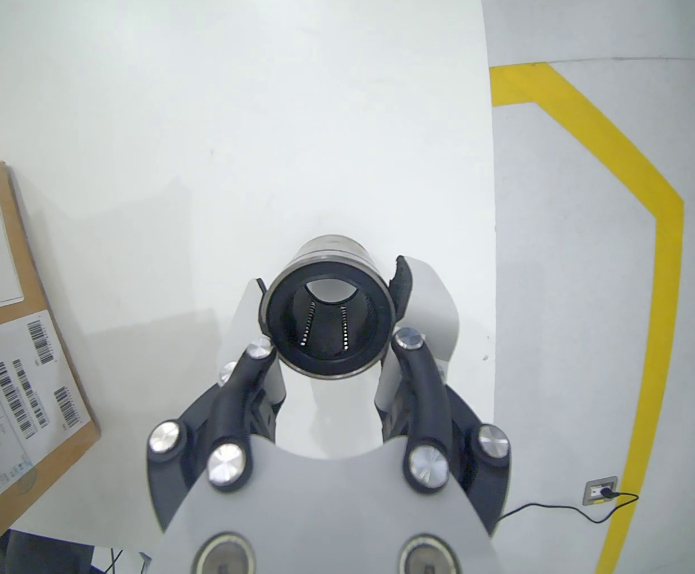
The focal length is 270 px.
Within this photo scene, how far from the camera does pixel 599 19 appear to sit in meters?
0.599

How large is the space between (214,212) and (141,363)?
0.136 metres

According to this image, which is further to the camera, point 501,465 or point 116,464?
point 116,464

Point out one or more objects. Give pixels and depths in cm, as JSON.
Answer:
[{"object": "round bearing sleeve", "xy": [328, 257], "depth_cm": 10.0}]

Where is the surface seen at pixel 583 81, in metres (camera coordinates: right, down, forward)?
(0.626, -0.540, 0.637)

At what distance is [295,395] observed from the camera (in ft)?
0.669

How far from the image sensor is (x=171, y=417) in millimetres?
214

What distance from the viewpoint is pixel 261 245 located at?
0.175m

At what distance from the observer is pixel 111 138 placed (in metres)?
0.160

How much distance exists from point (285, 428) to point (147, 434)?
0.125 m

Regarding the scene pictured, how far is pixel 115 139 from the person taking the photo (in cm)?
16.0

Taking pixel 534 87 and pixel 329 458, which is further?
pixel 534 87

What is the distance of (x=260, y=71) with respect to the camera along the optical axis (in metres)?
0.148

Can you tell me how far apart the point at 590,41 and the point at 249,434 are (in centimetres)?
110.3

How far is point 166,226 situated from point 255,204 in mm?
65

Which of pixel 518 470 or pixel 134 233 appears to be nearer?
pixel 134 233

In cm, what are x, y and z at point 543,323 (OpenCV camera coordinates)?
(57.6, 11.0, 77.9)

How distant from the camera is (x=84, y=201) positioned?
17.0 cm
